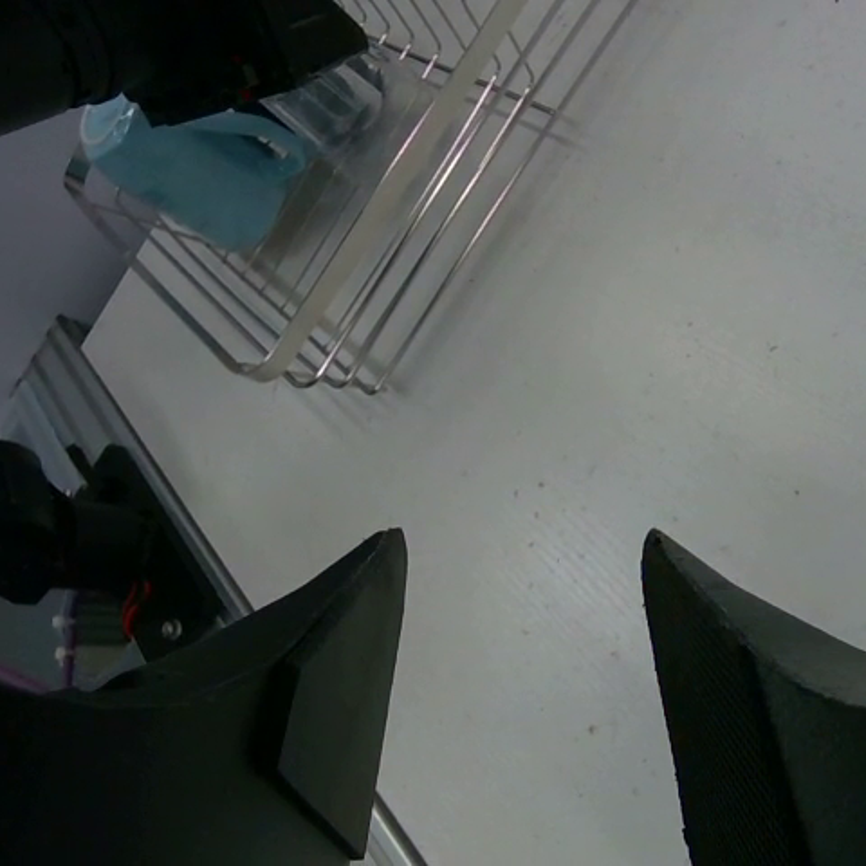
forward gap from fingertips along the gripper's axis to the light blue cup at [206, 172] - 343 mm
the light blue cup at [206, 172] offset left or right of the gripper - left by 206 mm
